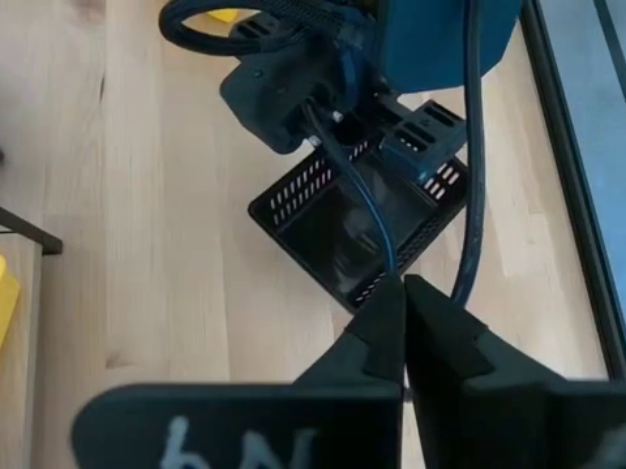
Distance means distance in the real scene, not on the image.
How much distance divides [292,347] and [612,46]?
223.9cm

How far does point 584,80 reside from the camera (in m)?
1.731

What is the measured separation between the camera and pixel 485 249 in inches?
16.92

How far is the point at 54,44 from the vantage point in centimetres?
40.7

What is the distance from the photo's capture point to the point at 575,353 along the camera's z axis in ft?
1.369

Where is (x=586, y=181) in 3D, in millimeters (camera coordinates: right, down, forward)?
(324, -63, 463)

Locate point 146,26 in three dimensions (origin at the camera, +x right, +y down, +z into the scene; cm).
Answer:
(-16.2, -20.5, 42.8)

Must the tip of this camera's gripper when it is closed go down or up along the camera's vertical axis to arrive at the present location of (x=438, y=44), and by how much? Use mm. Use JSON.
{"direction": "up", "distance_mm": 96}

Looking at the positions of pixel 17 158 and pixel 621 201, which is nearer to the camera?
pixel 17 158

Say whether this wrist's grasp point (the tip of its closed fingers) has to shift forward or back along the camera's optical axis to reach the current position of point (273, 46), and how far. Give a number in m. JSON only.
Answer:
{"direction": "forward", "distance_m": 0.110}

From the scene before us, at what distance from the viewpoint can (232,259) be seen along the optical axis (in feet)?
1.251

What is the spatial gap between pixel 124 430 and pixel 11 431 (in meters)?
0.321

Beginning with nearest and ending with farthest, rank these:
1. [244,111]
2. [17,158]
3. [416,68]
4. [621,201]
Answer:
1. [416,68]
2. [244,111]
3. [17,158]
4. [621,201]

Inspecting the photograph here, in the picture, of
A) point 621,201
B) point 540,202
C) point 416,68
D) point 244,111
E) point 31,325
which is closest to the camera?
point 416,68

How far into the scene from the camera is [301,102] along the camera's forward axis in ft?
0.701

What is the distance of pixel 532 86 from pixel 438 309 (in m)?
0.520

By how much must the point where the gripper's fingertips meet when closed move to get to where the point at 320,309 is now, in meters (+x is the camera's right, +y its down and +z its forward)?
(-0.014, 0.050, 0.276)

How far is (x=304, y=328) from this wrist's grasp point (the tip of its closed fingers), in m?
0.278

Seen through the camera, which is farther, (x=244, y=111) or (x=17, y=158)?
(x=17, y=158)

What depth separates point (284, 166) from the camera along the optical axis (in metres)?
0.414

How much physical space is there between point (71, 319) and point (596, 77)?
85.47 inches

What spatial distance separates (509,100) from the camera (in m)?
0.484

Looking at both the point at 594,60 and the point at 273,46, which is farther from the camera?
the point at 594,60

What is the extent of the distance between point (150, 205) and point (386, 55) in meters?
0.280

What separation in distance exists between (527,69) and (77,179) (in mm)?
512

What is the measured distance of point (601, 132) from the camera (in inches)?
66.02

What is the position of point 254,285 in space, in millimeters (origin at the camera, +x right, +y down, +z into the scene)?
(-50, 46, 378)
